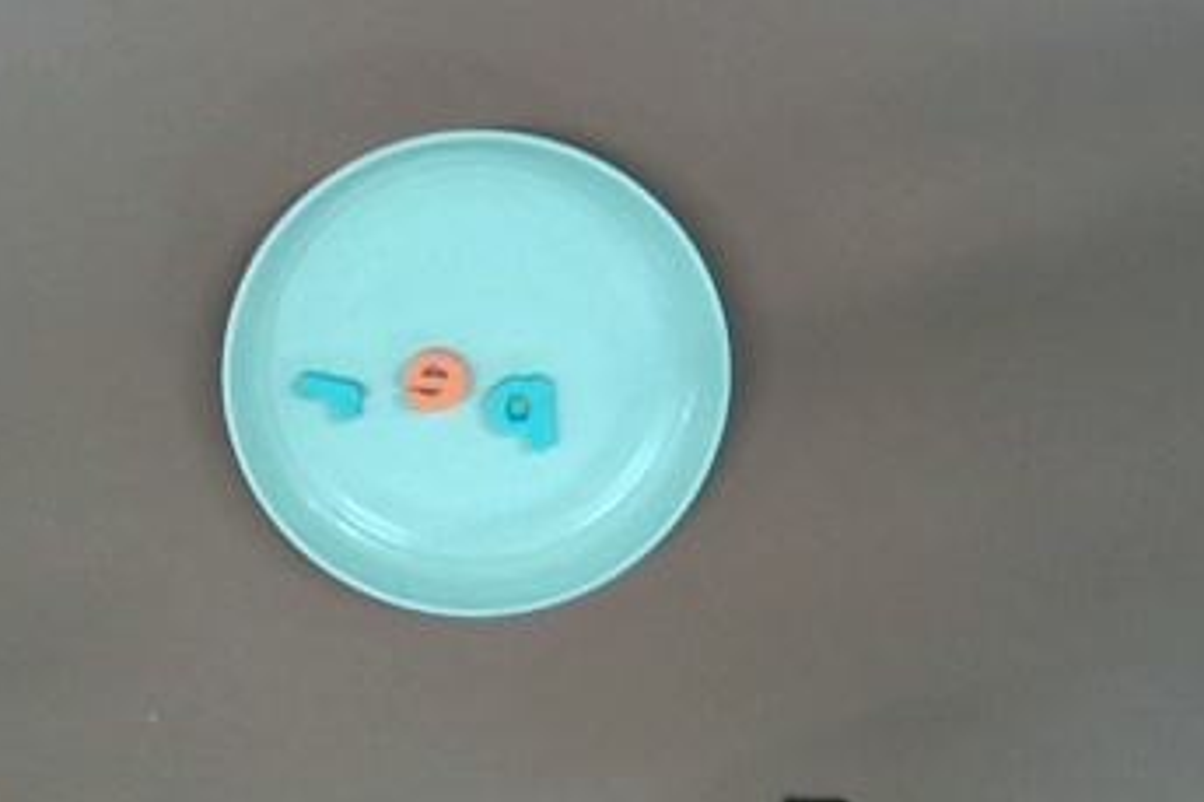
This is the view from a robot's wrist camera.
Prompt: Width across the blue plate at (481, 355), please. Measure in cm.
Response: about 19.8 cm

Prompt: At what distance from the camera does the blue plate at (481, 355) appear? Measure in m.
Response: about 0.549 m

